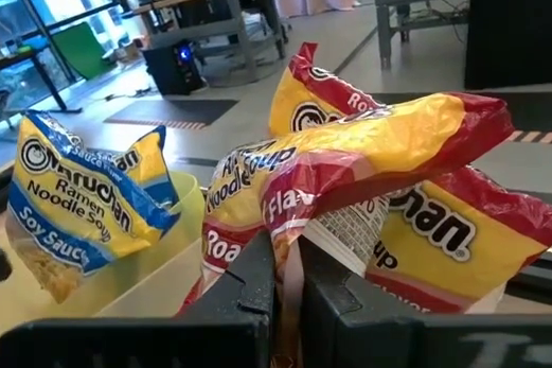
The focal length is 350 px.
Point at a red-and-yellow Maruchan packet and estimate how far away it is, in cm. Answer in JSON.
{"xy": [288, 178], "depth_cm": 9.3}
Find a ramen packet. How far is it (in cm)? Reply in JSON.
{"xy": [86, 217], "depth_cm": 21.5}
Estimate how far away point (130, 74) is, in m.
4.268
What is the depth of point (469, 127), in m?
0.093
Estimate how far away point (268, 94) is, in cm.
286.6
